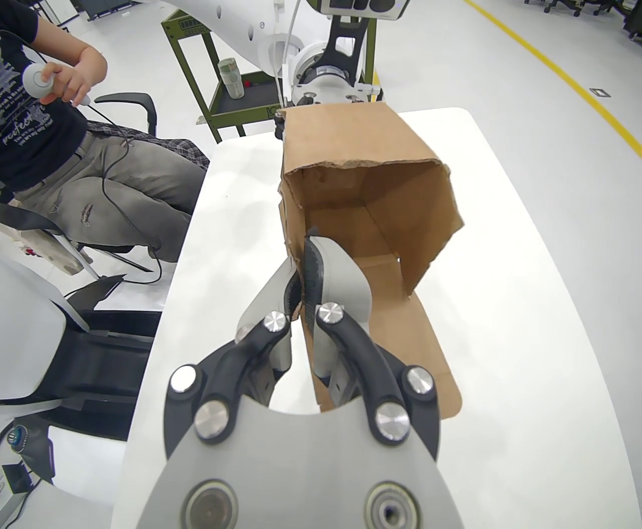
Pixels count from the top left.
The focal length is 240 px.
Operator: At what distance from the camera does point <477, 66> appear?
A: 16.2 inches B: 67.2 inches C: 33.0 inches D: 136.9 inches
Robot: B
Operator: please estimate depth for point <176, 29>
A: 26.4 inches B: 8.2 inches C: 4.6 inches D: 14.7 inches
Robot: A
Operator: How far from the camera would you say point <561, 285> is?
A: 4.4 inches B: 7.2 inches C: 11.9 inches
Robot: C
Operator: Depth to point <161, 16>, please.
A: 127.2 inches B: 206.4 inches C: 334.9 inches
Robot: A
